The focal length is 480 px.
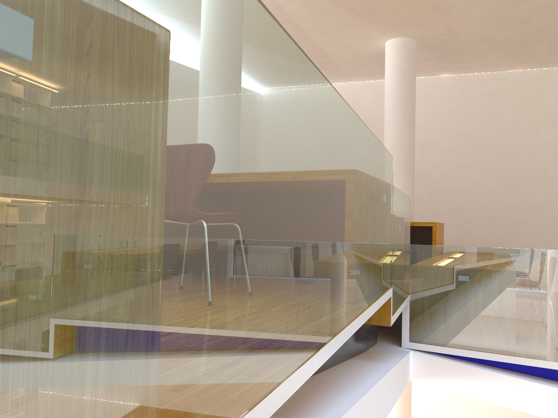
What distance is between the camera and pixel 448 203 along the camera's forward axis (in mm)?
7975

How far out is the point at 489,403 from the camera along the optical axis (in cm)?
759

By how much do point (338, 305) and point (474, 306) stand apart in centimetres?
243

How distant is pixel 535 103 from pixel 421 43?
2191 mm

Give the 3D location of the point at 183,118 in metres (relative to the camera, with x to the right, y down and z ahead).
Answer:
(-0.13, -0.12, 0.66)

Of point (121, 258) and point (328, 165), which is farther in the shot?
point (328, 165)

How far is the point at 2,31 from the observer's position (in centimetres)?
40

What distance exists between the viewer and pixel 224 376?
0.78 metres

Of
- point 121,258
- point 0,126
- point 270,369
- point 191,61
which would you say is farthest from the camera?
point 270,369

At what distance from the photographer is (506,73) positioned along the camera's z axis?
7694 millimetres

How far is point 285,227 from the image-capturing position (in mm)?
1059

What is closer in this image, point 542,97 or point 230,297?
point 230,297

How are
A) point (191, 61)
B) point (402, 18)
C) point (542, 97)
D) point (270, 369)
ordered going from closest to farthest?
point (191, 61) < point (270, 369) < point (402, 18) < point (542, 97)

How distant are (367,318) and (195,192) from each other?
4.94ft

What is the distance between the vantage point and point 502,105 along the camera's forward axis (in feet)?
25.3

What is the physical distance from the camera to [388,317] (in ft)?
9.16

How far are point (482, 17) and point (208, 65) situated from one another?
20.7 ft

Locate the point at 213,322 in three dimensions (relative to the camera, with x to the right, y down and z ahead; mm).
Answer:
(-101, 176, 747)

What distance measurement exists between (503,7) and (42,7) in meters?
6.43

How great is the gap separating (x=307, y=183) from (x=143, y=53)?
2.27 feet

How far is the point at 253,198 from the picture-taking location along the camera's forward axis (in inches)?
35.1

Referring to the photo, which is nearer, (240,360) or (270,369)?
(240,360)

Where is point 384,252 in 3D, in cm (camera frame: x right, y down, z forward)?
(55, 23, 254)
